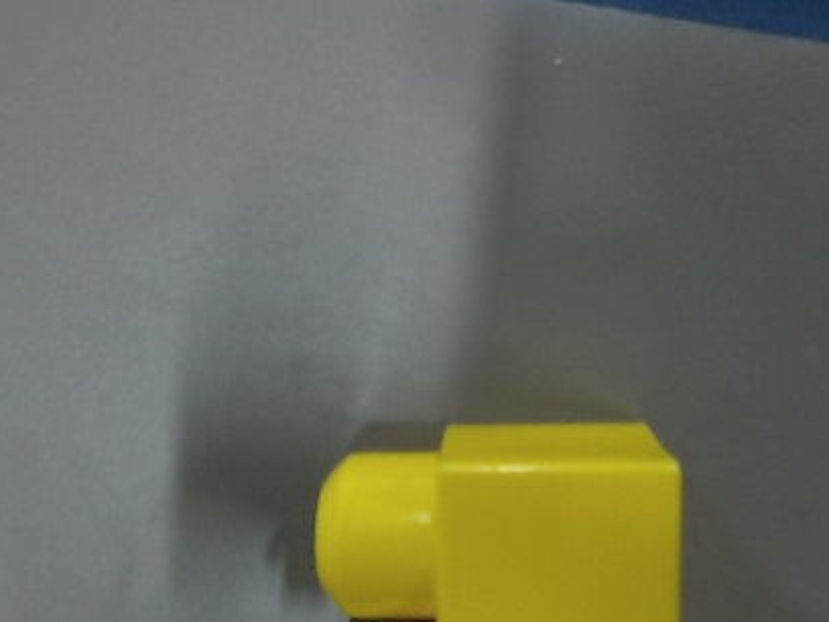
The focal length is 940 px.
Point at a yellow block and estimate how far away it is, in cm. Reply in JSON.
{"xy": [529, 537], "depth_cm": 14.6}
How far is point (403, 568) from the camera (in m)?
0.153
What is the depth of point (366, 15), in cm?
16.9
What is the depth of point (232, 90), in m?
0.170
